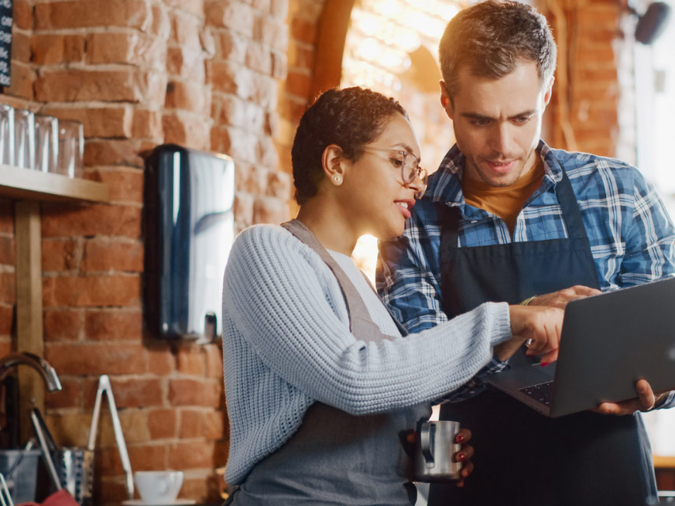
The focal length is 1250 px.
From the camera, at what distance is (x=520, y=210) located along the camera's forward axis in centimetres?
224

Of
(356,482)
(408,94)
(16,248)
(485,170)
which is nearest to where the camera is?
(356,482)

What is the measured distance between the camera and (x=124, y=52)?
9.85 feet

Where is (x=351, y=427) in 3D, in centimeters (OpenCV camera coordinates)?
(2, 25, 179)

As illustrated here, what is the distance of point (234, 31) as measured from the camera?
10.9 feet

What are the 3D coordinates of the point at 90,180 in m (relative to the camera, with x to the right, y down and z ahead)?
(-0.59, -0.17, 2.99)

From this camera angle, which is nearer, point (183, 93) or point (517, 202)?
point (517, 202)

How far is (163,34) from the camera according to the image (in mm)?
3099

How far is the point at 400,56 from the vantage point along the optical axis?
413 centimetres

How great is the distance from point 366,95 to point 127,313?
1.25 metres

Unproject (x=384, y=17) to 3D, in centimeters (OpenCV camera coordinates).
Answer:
(15, -75, 400)

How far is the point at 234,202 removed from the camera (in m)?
3.29

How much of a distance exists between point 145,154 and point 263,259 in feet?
4.57

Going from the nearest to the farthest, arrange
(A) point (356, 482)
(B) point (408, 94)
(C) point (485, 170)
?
(A) point (356, 482)
(C) point (485, 170)
(B) point (408, 94)

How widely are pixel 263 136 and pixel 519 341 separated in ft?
5.55

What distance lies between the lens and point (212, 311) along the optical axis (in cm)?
314

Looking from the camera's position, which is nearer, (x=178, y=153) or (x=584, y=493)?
(x=584, y=493)

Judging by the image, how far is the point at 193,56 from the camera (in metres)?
3.19

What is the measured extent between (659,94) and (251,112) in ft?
15.1

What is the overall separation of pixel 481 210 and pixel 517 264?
0.38ft

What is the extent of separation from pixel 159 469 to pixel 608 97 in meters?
3.93

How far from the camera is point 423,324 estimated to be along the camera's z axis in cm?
219

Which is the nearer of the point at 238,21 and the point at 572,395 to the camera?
the point at 572,395
